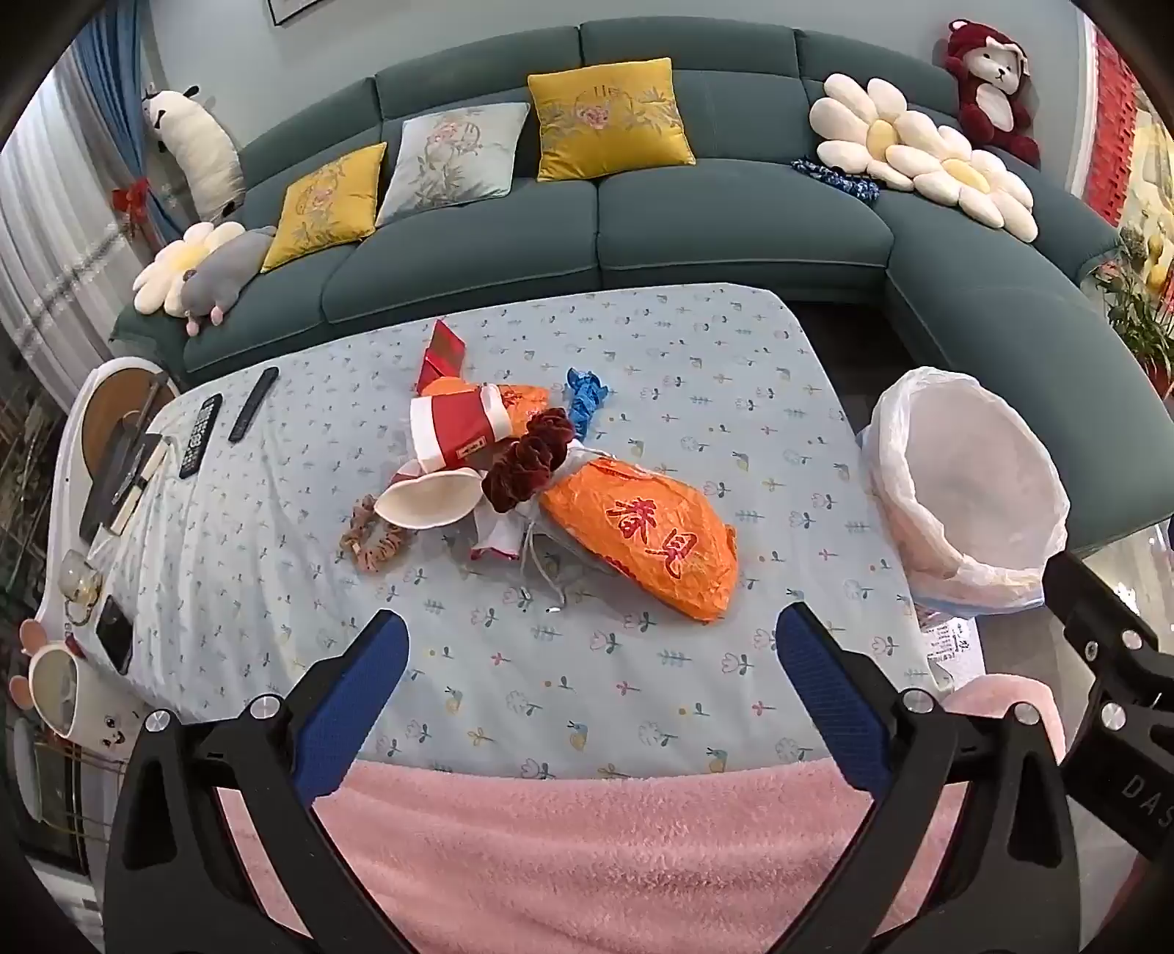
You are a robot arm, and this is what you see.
From the image, estimate how long the orange bag located at 646,540 really is. Answer in centimetres. I'd put the orange bag located at 646,540 at 14 cm.
Can you estimate how far the orange bag located at 646,540 is from the white wrapper located at 507,533? Answer in centimetres. I'd say 11 cm.
